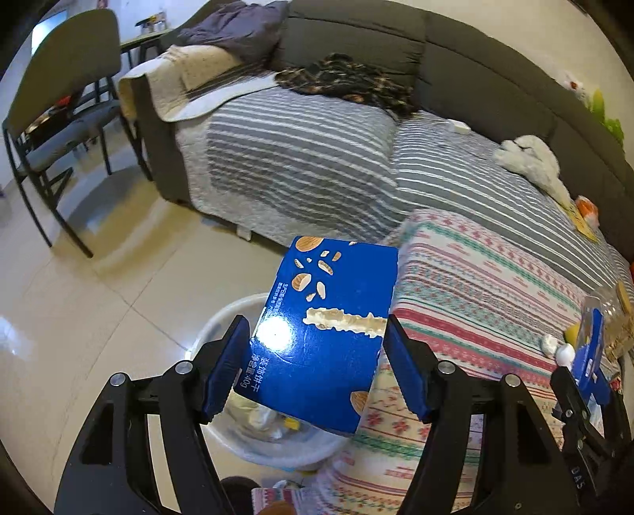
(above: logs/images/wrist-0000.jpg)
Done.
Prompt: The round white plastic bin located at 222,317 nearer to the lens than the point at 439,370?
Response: No.

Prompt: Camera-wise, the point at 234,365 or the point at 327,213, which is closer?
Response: The point at 234,365.

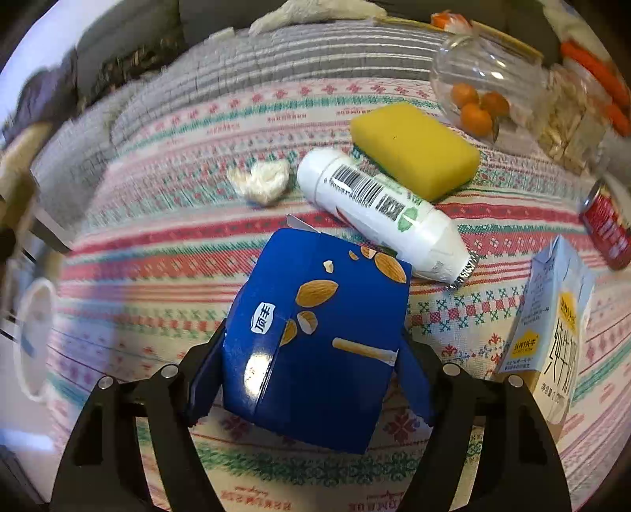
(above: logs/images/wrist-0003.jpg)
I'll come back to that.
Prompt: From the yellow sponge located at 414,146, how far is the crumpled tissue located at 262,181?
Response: 10.6 cm.

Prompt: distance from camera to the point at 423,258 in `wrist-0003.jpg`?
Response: 11.2 cm.

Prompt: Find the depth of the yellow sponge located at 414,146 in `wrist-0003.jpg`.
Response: 13.7 cm.

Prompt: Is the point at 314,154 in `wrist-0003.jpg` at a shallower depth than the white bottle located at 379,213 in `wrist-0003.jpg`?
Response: No.

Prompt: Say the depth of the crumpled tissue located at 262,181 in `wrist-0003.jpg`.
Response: 15.9 cm.

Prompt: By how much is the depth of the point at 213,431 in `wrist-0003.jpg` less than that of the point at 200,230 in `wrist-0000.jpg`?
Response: 61.9 cm.

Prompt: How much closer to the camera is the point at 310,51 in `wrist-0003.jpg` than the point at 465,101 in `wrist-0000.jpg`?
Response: 35.4 cm.

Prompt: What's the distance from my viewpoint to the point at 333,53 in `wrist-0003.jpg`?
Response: 23.6 cm.

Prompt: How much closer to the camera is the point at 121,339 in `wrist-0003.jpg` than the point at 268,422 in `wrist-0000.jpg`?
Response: 13.8 cm.

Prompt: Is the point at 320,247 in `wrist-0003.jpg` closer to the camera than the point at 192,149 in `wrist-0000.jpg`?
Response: Yes.

